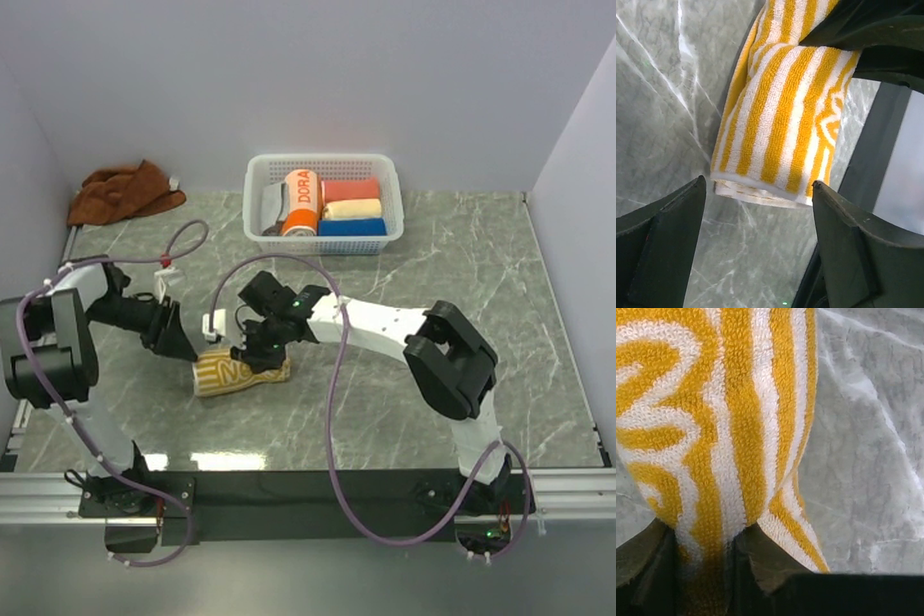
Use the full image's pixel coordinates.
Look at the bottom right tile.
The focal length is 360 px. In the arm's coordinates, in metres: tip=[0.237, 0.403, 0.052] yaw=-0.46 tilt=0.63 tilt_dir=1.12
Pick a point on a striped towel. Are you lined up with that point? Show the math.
Striped towel: pixel (696, 402)
Spot straight below the gripper: (712, 479)
Gap right in the image ≈ -0.001 m
Gap up in the image ≈ 0.047 m
Image right, in the arm's axes = (cos(yaw), sin(yaw)) = (cos(-0.46), sin(-0.46)) = (0.896, -0.444)
Image up, in the arm's axes = (-sin(yaw), cos(yaw)) = (0.444, 0.896)
Move = gap right · image right + gap up · image up = -0.001 · (0.896, -0.444) + 0.047 · (0.444, 0.896) = (0.020, 0.043) m
New position = tip + move = (0.237, 0.403) + (0.020, 0.043) = (0.257, 0.446) m
Length of the move = √(0.020² + 0.043²) = 0.047 m
Lined up (within 0.02 m)? 0.047 ≥ 0.02, so no
